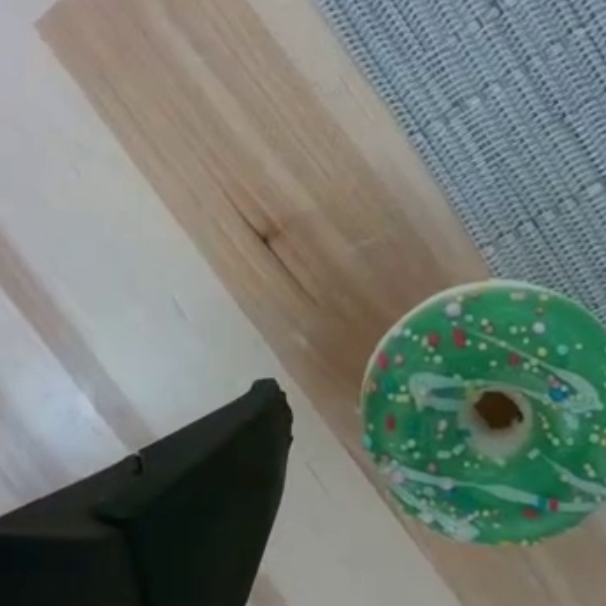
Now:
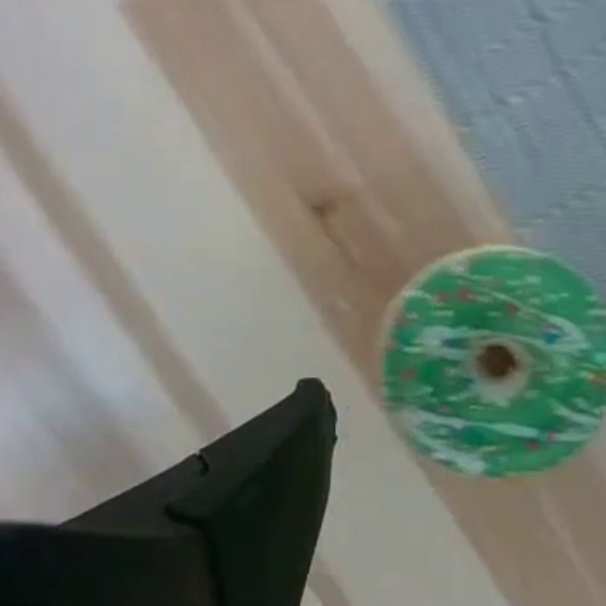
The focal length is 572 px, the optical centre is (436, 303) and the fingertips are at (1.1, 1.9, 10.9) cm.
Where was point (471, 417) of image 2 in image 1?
[463, 476]
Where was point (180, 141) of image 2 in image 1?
[108, 170]
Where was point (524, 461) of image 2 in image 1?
[521, 529]
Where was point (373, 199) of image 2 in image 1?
[323, 223]
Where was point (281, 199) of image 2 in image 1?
[223, 228]
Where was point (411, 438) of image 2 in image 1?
[393, 494]
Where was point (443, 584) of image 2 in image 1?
out of view
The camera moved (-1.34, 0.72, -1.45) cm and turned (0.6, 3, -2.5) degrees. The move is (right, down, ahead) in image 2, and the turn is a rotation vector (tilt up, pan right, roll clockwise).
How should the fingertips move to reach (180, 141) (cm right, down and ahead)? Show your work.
Same point in image 1: (108, 170)
Lens distortion: small
Corrected for the turn = (108, 170) rotated by (-0.6, -3, 2.5) degrees = (74, 157)
Parallax in x = 74 − 180 = -106 px
Pixels from centre = 74 − 436 = -362 px
Depth = (focal length × move right − pixels from centre × move ahead) ÷ parallax = (572 × (-1.34) − (-362) × (-1.45)) ÷ (-106) = (-766.48 − 524.9) ÷ (-106) = -1291.38 ÷ (-106) = 12.2 cm
Right of the camera = (x − centre x) × depth ÷ focal length = (180 − 436) × 12.2 ÷ 572 = -5.5 cm
Down from the camera = (y − centre y) × depth ÷ focal length = (141 − 303) × 12.2 ÷ 572 = -3.5 cm
From the fingertips = (right, down, depth) − fingertips = (-5.5, -3.5, 12.2) − (1.1, 1.9, 10.9) = (-6.6, -5.4, 1.3) cm
Between the fingers? no
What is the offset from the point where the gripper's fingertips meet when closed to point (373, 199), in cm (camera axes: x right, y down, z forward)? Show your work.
Same point in image 1: (323, 223)
Lens distortion: small
Corrected for the turn = (323, 223) rotated by (-0.6, -3, 2.5) degrees = (295, 223)
Parallax in x = 295 − 373 = -78 px
Pixels from centre = 295 − 436 = -141 px
Depth = (focal length × move right − pixels from centre × move ahead) ÷ parallax = (572 × (-1.34) − (-141) × (-1.45)) ÷ (-78) = (-766.48 − 204.45) ÷ (-78) = -970.93 ÷ (-78) = 12.4 cm
Right of the camera = (x − centre x) × depth ÷ focal length = (373 − 436) × 12.4 ÷ 572 = -1.4 cm
Down from the camera = (y − centre y) × depth ÷ focal length = (199 − 303) × 12.4 ÷ 572 = -2.3 cm
From the fingertips = (right, down, depth) − fingertips = (-1.4, -2.3, 12.4) − (1.1, 1.9, 10.9) = (-2.5, -4.2, 1.5) cm
Between the fingers? no
